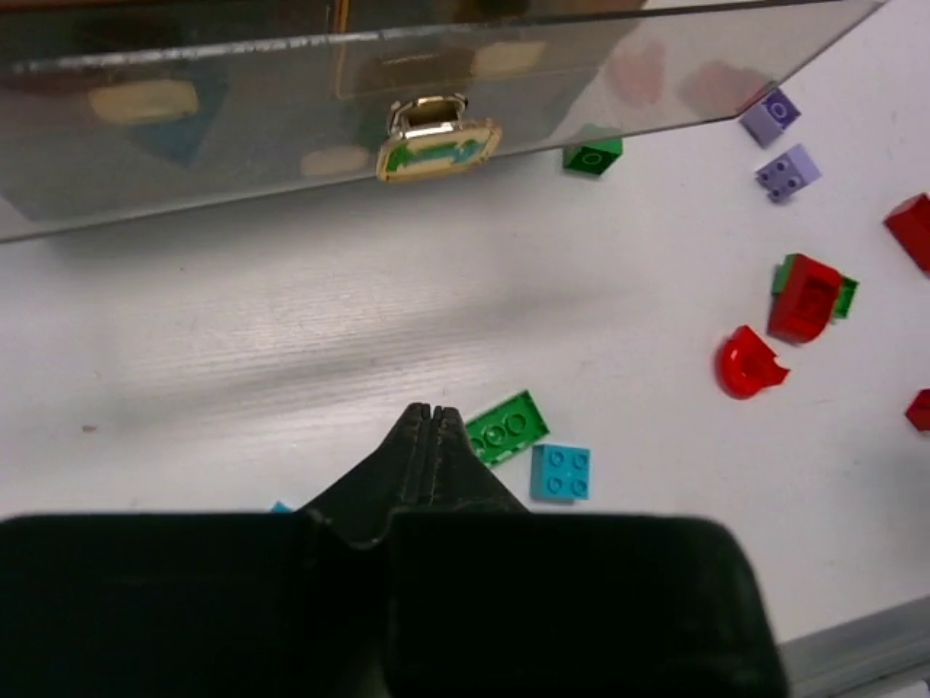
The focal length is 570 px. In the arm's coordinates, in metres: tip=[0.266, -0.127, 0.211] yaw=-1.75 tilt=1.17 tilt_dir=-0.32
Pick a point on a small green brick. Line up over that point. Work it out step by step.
Small green brick: pixel (502, 432)
Spot straight below the gripper: (346, 467)
Offset right in the image ~ 0.095 m
Offset up in the image ~ 0.022 m
Image right, in the arm's axes = (cos(yaw), sin(yaw)) = (cos(-1.75), sin(-1.75)) = (-0.178, -0.984)
Image up, in the arm's axes = (-sin(yaw), cos(yaw)) = (0.984, -0.178)
Move = offset right * image right + offset up * image up = 0.095 * (-0.178, -0.984) + 0.022 * (0.984, -0.178) = (0.005, -0.097) m
Goal = tip + move = (0.266, -0.127) + (0.005, -0.097) = (0.271, -0.224) m
Distance to move = sqrt(0.005**2 + (-0.097)**2) = 0.097 m
Lined up before moving (within 0.02 m)? 0.097 >= 0.02, so no
